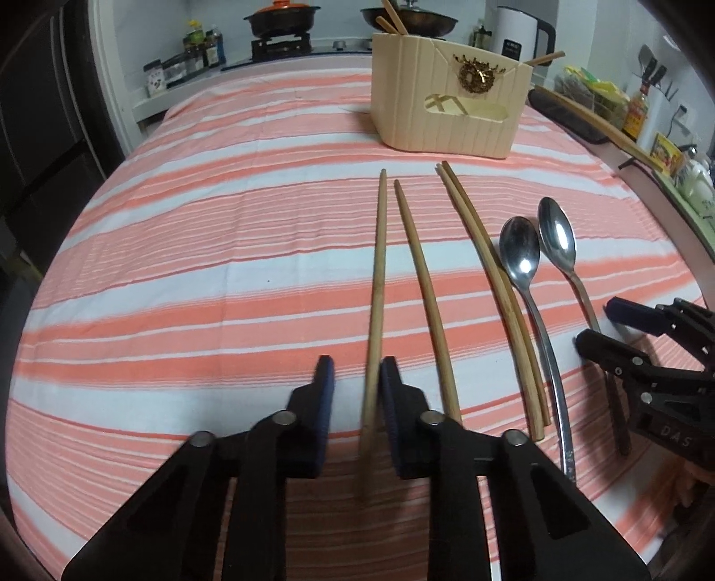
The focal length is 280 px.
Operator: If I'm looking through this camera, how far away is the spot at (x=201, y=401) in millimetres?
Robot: about 113 millimetres
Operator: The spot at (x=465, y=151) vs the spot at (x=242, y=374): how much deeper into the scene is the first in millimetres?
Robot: about 128 millimetres
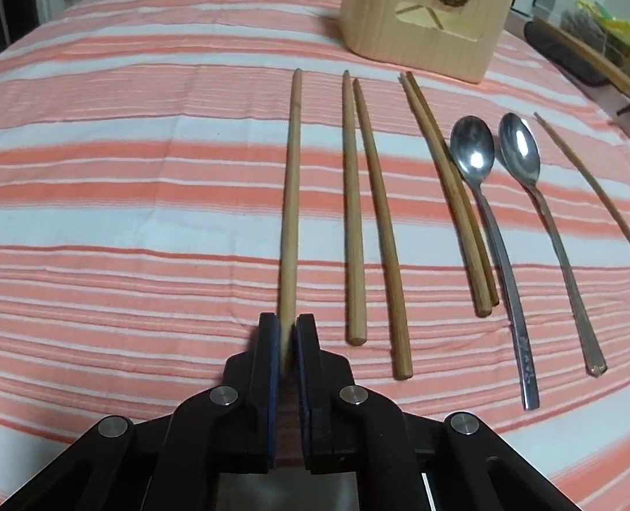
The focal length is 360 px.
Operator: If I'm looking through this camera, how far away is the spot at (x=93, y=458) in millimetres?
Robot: about 51 millimetres
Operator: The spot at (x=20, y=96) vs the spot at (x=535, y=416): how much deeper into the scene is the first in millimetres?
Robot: about 78 millimetres
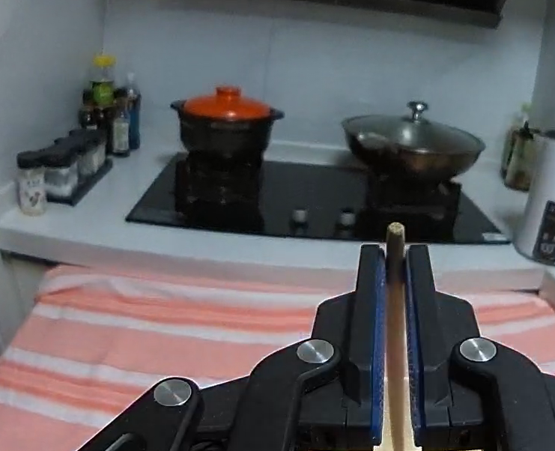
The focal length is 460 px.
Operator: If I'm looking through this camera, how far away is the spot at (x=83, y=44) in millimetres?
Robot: about 1032 millimetres
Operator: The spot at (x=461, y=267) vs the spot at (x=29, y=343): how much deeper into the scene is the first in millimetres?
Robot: about 179 millimetres
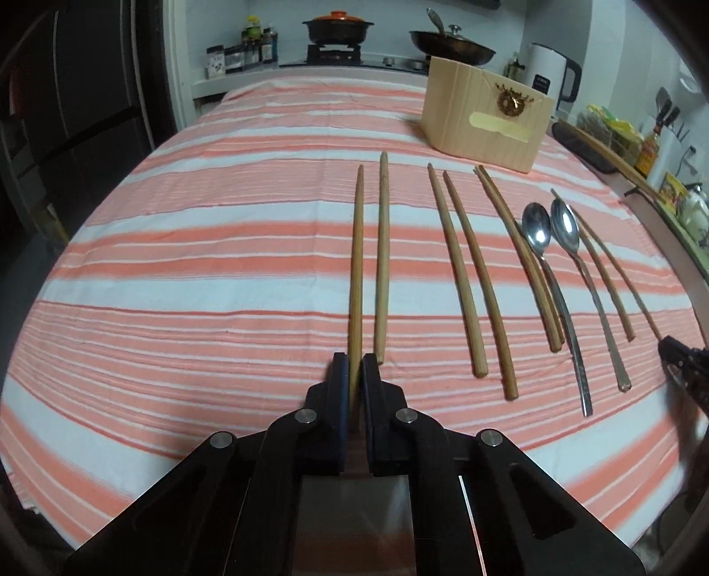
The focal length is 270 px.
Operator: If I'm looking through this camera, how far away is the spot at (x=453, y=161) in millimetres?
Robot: about 284 millimetres
